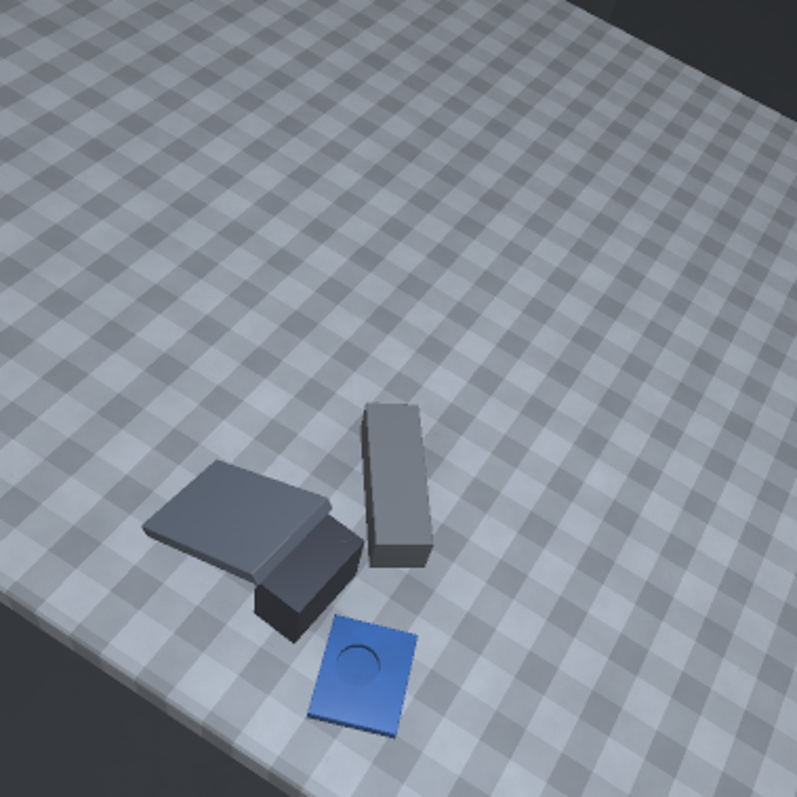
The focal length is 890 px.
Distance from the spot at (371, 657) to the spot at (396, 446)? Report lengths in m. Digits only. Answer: 0.146
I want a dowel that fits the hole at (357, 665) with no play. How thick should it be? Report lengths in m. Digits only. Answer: 0.028
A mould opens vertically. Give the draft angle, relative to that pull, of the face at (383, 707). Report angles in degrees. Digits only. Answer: 90
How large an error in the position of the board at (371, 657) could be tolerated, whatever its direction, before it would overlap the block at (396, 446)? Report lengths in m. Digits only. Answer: 0.042
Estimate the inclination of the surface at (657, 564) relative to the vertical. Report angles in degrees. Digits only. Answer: 90
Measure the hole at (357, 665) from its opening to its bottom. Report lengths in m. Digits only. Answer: 0.006
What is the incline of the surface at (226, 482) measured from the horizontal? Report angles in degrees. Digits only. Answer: 29
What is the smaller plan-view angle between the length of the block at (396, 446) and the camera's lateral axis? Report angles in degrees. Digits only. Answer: 86
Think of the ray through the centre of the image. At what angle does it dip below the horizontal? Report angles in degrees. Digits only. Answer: 52
